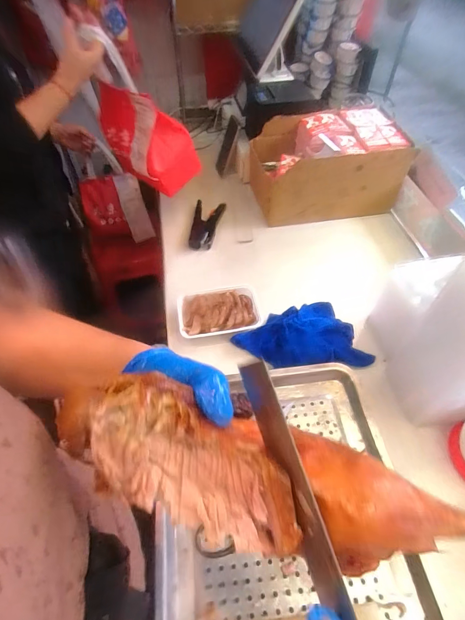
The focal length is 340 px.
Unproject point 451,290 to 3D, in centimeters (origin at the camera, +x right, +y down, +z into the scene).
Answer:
(28.4, -2.8, 45.5)

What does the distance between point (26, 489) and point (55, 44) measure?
1.324 metres

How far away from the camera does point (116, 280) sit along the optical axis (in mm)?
1248

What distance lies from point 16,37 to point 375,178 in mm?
1177

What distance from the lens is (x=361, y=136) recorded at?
0.794m

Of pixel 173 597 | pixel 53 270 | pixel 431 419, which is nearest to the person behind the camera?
pixel 173 597

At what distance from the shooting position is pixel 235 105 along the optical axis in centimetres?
102.3

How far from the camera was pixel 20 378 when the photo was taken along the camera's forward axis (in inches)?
11.87

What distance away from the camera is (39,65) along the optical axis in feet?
3.550

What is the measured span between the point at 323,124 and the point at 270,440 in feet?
2.639

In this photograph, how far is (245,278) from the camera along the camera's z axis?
82.4 centimetres

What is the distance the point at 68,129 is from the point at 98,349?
0.920 m

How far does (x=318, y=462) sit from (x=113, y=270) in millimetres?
1164

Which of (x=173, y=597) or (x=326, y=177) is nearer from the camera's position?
(x=173, y=597)

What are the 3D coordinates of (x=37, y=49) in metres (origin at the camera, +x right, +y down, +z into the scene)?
(-0.641, -0.858, 1.039)

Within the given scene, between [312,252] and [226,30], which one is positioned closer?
[312,252]

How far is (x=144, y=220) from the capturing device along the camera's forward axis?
48.82 inches

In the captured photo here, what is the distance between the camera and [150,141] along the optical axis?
2.443ft

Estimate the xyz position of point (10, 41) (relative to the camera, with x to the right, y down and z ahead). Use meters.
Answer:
(-0.711, -0.862, 1.007)

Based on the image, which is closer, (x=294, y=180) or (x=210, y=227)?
(x=294, y=180)

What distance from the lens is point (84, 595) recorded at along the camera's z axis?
10.98 inches

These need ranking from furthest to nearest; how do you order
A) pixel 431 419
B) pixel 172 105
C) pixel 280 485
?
pixel 172 105 → pixel 431 419 → pixel 280 485

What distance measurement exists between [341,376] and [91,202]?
3.504 ft
